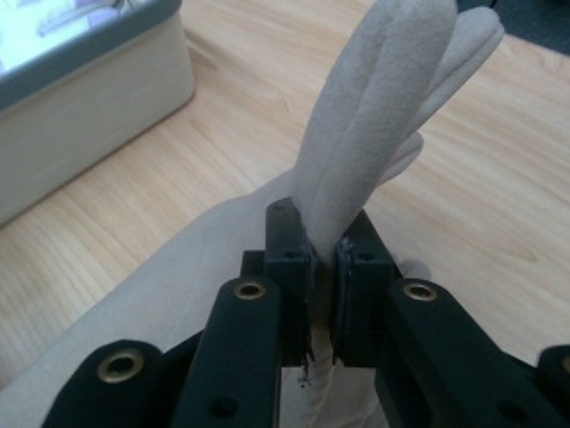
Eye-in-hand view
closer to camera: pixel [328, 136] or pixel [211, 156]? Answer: pixel [328, 136]
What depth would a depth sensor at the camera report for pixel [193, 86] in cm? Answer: 30.2
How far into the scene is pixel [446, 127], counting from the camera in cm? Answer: 27.7
